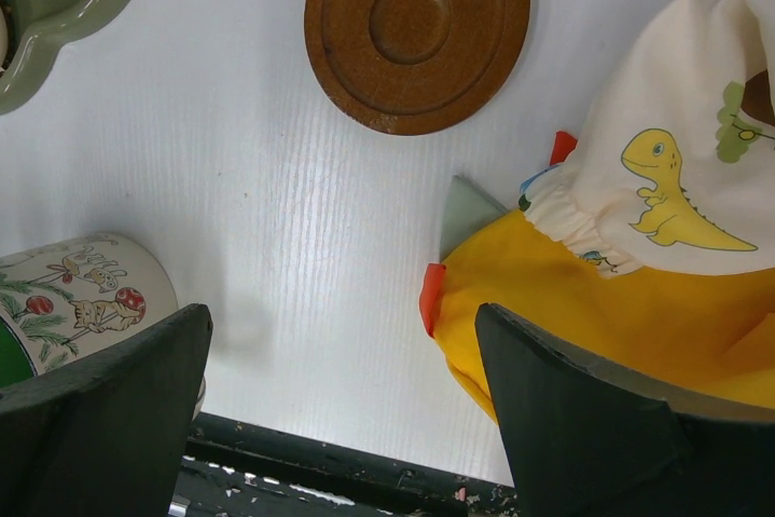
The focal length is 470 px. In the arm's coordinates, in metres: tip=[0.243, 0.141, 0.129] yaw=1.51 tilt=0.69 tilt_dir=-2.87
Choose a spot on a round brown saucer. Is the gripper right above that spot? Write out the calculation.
Round brown saucer: pixel (417, 53)
Spot straight below the gripper: (400, 239)
Gap right in the picture ≈ 0.007 m
Gap up in the picture ≈ 0.097 m
Picture right, in the arm's axes = (cos(yaw), sin(yaw)) = (cos(1.51), sin(1.51)) = (0.061, 0.998)
Picture up, in the arm's axes = (-sin(yaw), cos(yaw)) = (-0.998, 0.061)
Move = gap right * picture right + gap up * picture up = 0.007 * (0.061, 0.998) + 0.097 * (-0.998, 0.061) = (-0.096, 0.013) m
New position = tip + move = (0.243, 0.141) + (-0.096, 0.013) = (0.147, 0.154) m
Distance to move = sqrt((-0.096)^2 + 0.013^2) = 0.097 m
Lined up (within 0.02 m)? 0.097 >= 0.02, so no
